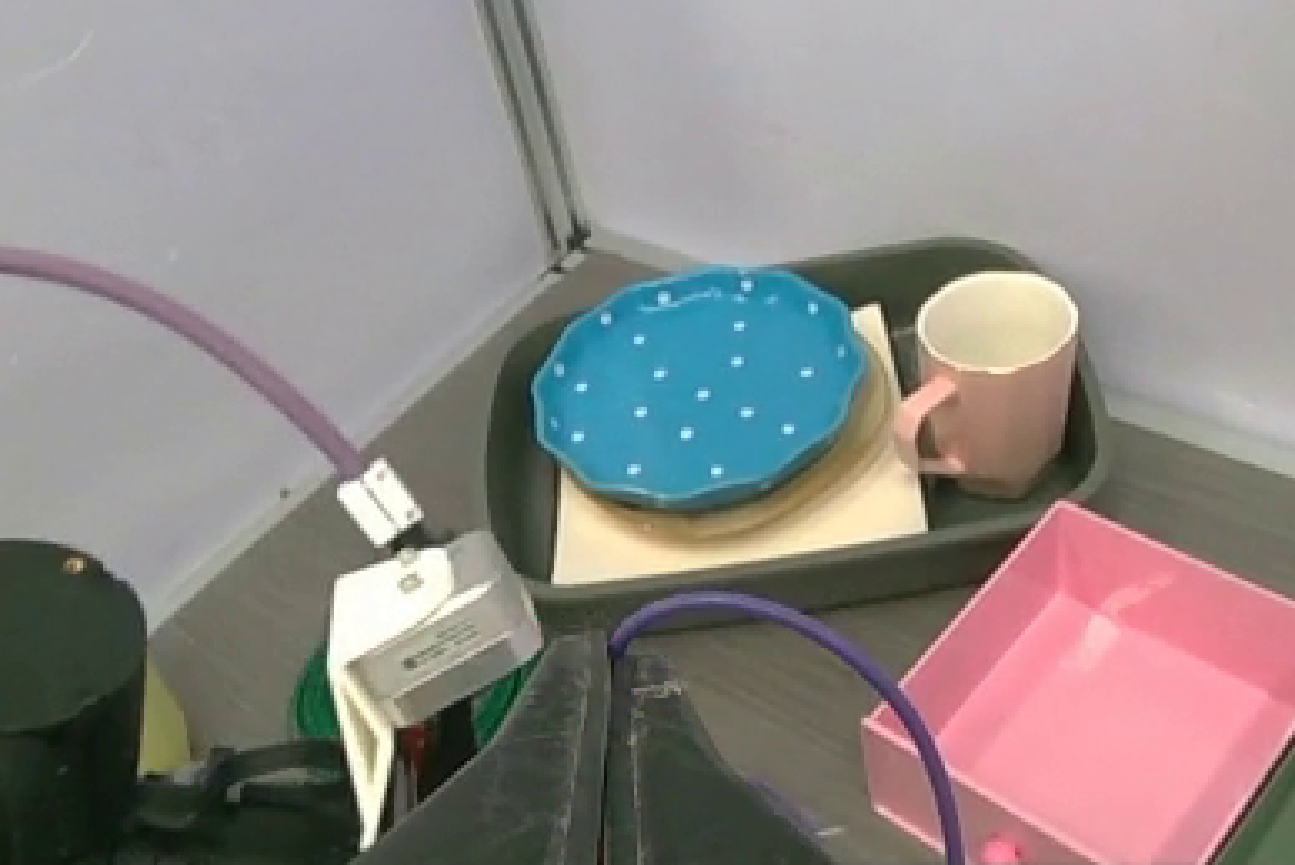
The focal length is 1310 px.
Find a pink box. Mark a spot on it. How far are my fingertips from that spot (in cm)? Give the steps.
Where the fingertips would meet: pixel (608, 677), depth ≈ 14.9 cm
Pink box: pixel (1113, 696), depth ≈ 65.1 cm
Ahead = object depth - fingertip depth = 65.1 - 14.9 = 50.2 cm
Right of the fingertips ≈ 24.2 cm
Down from the fingertips ≈ 7.0 cm
Total distance = √(ahead² + right² + down²) = √(50.2² + 24.2² + 7.0²) = 56.2 cm
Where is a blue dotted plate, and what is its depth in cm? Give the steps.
Position in the image: (699, 389)
Opposite edges: (535, 390), (859, 390)
Size in the image = 859 - 535 = 324 px
Actual size ≈ 19.3 cm
Distance = focal length · actual size / size in the image = 1310 · 19.3 / 324 = 78.0 cm
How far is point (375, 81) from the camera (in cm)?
87.9
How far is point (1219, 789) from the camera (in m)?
0.605
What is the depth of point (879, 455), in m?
0.750
